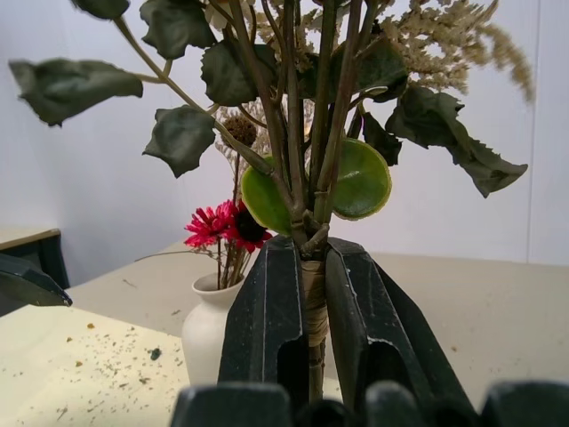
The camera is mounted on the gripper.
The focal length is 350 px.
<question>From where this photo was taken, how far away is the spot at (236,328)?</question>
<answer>6.5 centimeters</answer>
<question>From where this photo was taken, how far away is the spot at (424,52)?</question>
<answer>10.0 centimeters</answer>
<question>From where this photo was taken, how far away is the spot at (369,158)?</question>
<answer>10.5 centimeters</answer>
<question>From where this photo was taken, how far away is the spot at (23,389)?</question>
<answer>39.3 centimeters</answer>
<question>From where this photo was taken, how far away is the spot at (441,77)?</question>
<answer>10.3 centimeters</answer>
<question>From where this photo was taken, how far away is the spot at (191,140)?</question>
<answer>11.0 centimeters</answer>
